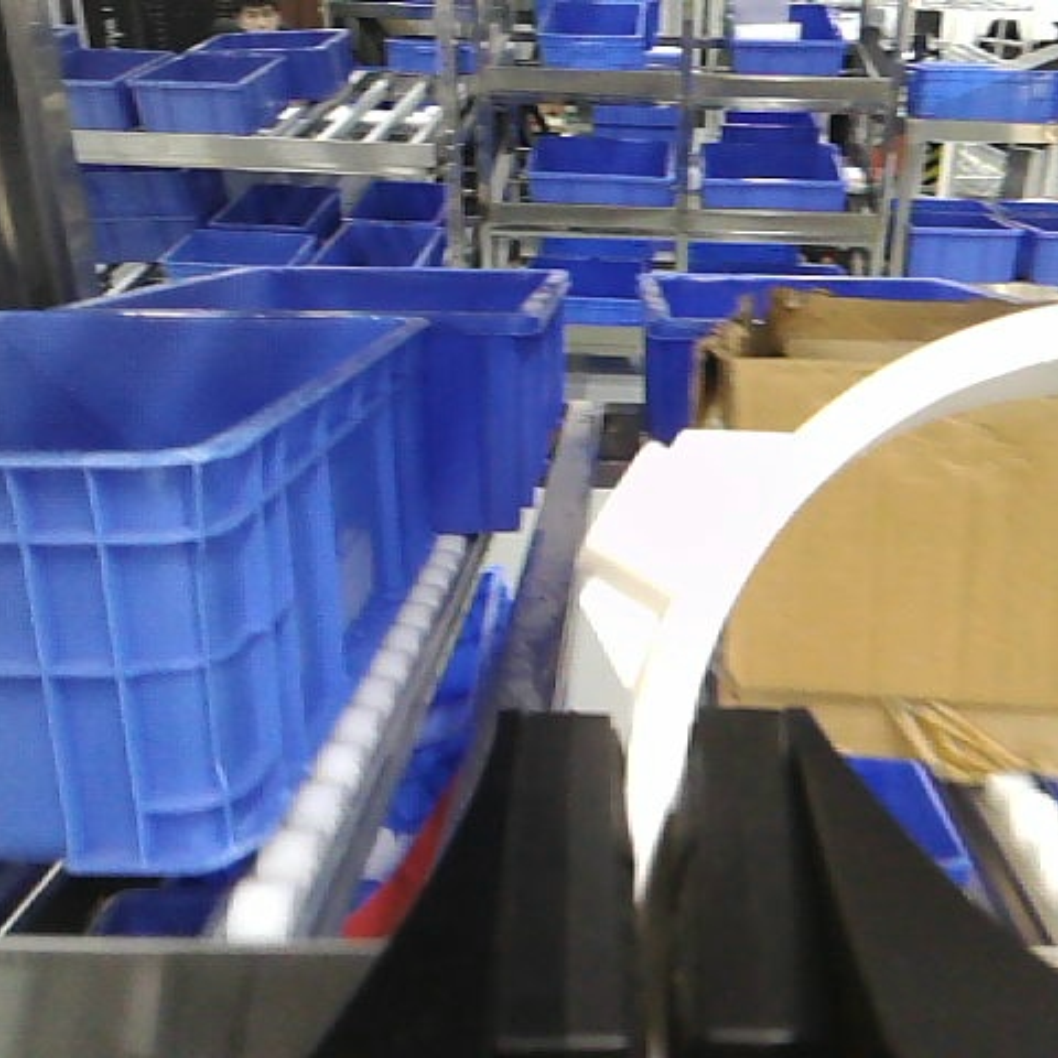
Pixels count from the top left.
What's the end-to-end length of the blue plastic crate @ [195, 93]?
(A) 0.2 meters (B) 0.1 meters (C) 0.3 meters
C
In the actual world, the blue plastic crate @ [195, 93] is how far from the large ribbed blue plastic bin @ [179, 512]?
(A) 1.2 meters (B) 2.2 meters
B
